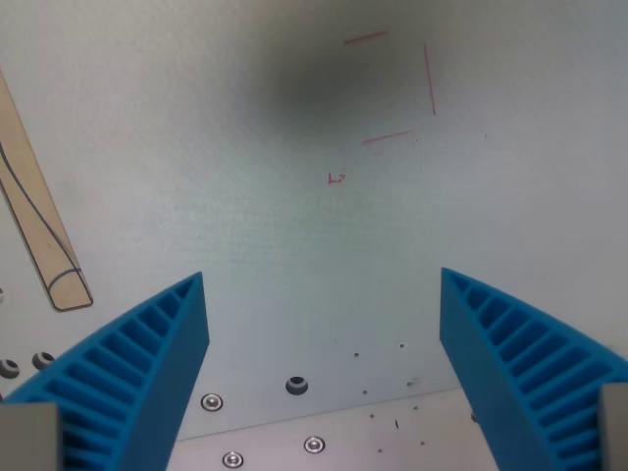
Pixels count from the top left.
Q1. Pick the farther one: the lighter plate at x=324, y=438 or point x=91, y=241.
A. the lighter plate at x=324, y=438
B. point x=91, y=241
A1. A

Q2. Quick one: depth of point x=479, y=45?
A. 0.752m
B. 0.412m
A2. B

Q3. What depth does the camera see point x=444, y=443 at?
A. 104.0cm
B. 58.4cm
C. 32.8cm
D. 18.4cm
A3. B

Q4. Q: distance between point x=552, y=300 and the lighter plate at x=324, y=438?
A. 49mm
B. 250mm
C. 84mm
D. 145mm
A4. B

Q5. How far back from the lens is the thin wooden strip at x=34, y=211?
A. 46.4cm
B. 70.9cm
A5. A

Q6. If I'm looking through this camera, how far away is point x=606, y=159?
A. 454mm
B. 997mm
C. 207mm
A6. A

